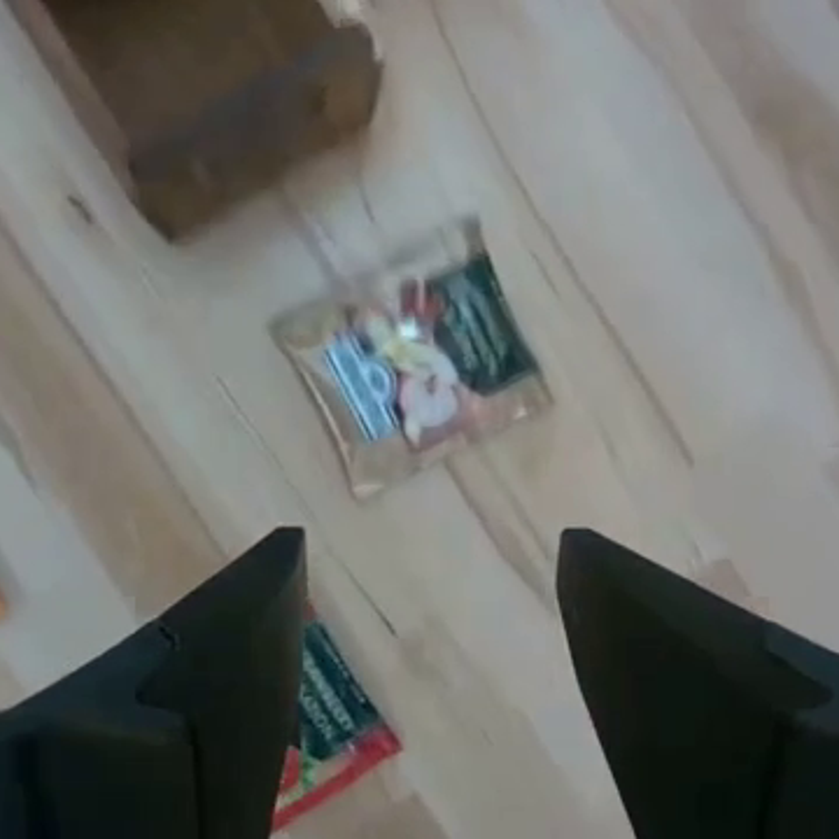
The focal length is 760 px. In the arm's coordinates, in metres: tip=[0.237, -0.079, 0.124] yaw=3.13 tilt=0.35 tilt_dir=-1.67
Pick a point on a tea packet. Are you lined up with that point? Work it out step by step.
Tea packet: at (409, 350)
Where the gripper would land: (379, 475)
Offset right in the image ≈ 0.010 m
Offset up in the image ≈ 0.042 m
Image right, in the arm's axes = (cos(yaw), sin(yaw)) = (cos(3.13), sin(3.13)) = (-1.000, 0.012)
Image up, in the arm's axes = (-sin(yaw), cos(yaw)) = (-0.012, -1.000)
Move = offset right × image right + offset up × image up = 0.010 × (-1.000, 0.012) + 0.042 × (-0.012, -1.000) = (-0.011, -0.042) m
Target = tip + move = (0.237, -0.079) + (-0.011, -0.042) = (0.226, -0.121) m
Length of the move = √((-0.011)² + (-0.042)²) = 0.043 m
Lined up (within 0.02 m)? 0.043 ≥ 0.02, so no
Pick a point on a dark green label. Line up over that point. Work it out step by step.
Dark green label: at (481, 339)
Where the gripper would land: (379, 475)
Offset right in the image ≈ 0.033 m
Offset up in the image ≈ 0.046 m
Image right, in the arm's axes = (cos(yaw), sin(yaw)) = (cos(3.13), sin(3.13)) = (-1.000, 0.012)
Image up, in the arm's axes = (-sin(yaw), cos(yaw)) = (-0.012, -1.000)
Move = offset right × image right + offset up × image up = 0.033 × (-1.000, 0.012) + 0.046 × (-0.012, -1.000) = (-0.034, -0.046) m
Target = tip + move = (0.237, -0.079) + (-0.034, -0.046) = (0.203, -0.125) m
Length of the move = √((-0.034)² + (-0.046)²) = 0.057 m
Lined up to begin with (within 0.02 m)? 0.057 ≥ 0.02, so no
